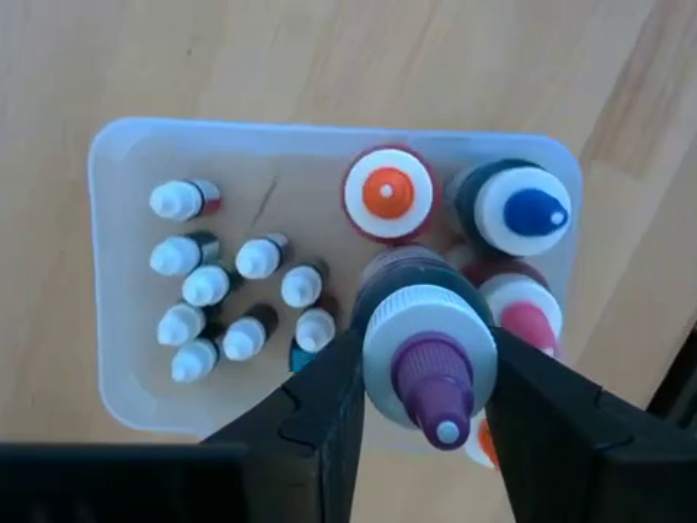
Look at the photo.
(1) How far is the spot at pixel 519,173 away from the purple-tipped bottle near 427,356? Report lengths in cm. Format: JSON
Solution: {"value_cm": 8.4}
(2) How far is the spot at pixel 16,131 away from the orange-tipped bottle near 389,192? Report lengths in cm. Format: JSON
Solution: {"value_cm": 22.5}
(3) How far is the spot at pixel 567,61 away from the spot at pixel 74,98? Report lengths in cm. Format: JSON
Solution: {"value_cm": 24.9}
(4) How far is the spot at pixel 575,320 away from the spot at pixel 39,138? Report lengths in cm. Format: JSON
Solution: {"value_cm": 29.8}
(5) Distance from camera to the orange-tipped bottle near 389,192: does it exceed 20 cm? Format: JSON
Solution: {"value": false}
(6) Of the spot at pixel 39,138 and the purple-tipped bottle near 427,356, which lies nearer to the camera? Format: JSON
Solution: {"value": "purple-tipped bottle near 427,356"}
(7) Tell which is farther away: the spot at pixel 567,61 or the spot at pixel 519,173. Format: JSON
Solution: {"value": "spot at pixel 567,61"}
